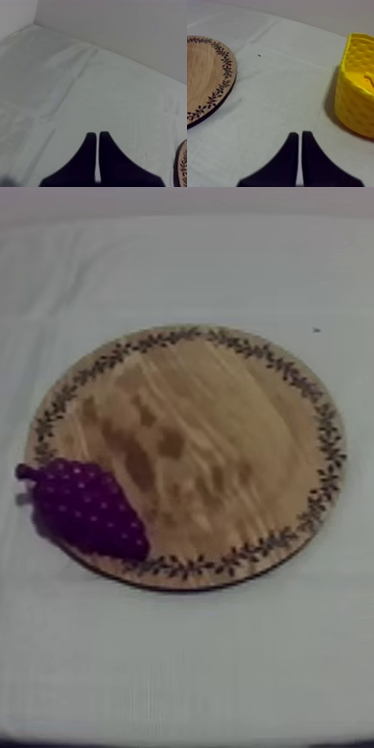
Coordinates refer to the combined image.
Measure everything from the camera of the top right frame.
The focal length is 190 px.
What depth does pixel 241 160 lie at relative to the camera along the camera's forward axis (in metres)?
0.271

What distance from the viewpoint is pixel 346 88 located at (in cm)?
28.2

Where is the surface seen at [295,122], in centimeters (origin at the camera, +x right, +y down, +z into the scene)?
(2.5, 5.1, 33.4)

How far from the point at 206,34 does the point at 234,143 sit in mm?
347

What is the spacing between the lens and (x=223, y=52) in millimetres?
432

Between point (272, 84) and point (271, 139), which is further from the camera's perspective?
point (272, 84)

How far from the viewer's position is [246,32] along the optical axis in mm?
526

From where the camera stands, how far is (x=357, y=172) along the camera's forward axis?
274 millimetres

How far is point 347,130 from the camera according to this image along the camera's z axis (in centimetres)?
33.4

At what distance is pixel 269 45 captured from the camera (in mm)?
496

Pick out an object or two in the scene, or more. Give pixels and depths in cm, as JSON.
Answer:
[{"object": "yellow basket", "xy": [364, 114], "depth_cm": 28.4}]

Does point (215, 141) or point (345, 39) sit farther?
point (345, 39)

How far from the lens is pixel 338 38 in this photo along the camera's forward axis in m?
0.586

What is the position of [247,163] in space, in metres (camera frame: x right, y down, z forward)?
(-0.050, 0.102, 0.270)

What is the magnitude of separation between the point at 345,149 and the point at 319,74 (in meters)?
0.193

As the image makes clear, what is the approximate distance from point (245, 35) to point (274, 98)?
24.3 centimetres

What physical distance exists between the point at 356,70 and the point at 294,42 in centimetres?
18.5
